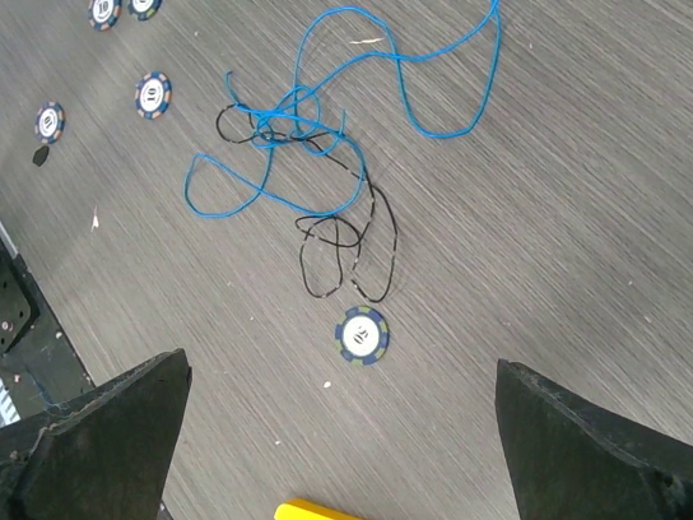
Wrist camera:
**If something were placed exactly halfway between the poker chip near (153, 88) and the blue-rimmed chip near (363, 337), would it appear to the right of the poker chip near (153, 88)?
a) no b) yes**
b

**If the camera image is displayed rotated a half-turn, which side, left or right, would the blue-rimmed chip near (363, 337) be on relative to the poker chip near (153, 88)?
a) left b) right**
a

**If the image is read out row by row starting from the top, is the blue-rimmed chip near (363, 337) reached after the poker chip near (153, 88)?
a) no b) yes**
b

